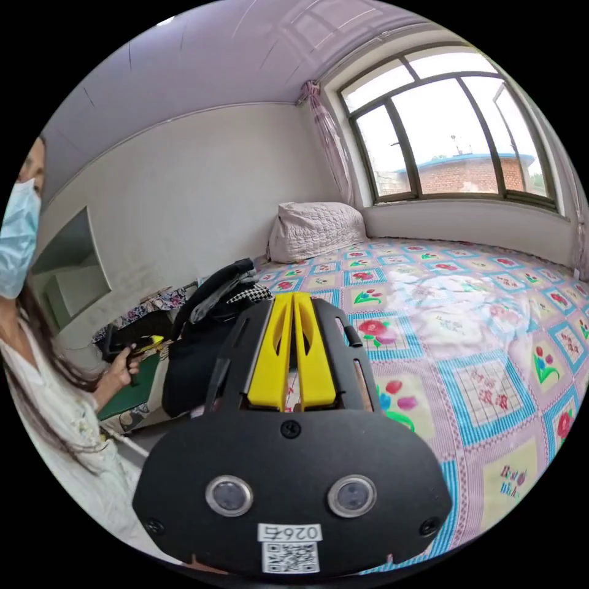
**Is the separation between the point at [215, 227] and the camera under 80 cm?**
no

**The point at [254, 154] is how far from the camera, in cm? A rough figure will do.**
171 cm

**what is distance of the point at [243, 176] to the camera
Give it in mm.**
1764 mm

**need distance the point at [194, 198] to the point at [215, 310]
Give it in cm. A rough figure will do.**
175 cm

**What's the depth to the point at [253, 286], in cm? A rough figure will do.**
85 cm

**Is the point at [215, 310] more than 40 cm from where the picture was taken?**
yes

